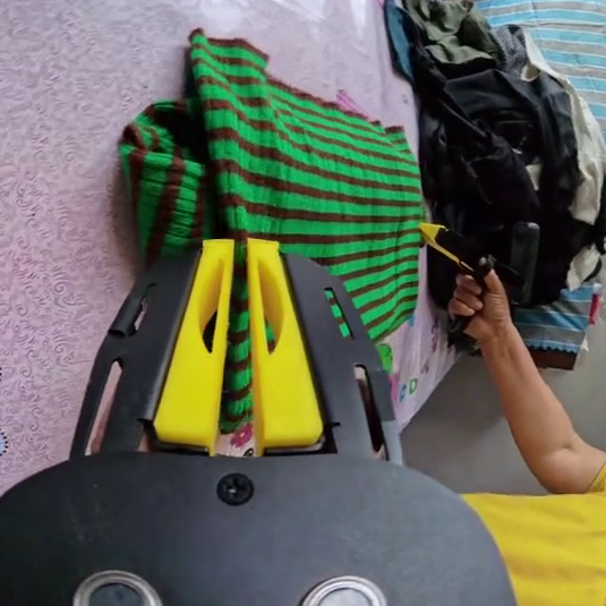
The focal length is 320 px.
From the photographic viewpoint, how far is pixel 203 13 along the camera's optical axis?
182 millimetres

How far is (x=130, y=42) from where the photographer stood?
0.478ft

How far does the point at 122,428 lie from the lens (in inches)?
2.35

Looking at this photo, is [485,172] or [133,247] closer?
[133,247]

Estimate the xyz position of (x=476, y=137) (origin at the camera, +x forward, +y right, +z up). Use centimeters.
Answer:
(62.6, 41.8, 34.9)

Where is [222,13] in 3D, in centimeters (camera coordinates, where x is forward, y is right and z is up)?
(19.6, -5.6, 25.0)

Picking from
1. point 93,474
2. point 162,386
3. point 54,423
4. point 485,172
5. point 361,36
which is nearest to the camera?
point 93,474

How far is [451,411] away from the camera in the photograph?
2.55 metres

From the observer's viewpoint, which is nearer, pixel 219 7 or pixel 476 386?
pixel 219 7

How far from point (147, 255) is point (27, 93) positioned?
12.6 centimetres

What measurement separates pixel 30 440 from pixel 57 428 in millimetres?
21

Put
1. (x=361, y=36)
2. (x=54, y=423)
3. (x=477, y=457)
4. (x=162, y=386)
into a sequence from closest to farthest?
(x=162, y=386) < (x=54, y=423) < (x=361, y=36) < (x=477, y=457)

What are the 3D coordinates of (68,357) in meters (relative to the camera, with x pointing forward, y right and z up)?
(0.166, -0.145, -0.041)

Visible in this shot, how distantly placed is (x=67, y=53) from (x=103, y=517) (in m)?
0.23

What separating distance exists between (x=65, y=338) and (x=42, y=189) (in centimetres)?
9.3

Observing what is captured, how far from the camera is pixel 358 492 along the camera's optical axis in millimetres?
56

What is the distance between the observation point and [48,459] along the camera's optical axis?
163 millimetres

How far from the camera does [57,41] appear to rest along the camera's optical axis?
0.11 metres

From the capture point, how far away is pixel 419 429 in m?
2.70

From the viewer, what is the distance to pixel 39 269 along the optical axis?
14.1 centimetres

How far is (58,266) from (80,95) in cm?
10.9

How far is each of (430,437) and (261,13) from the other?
305.2 cm

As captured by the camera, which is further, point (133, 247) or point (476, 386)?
point (476, 386)
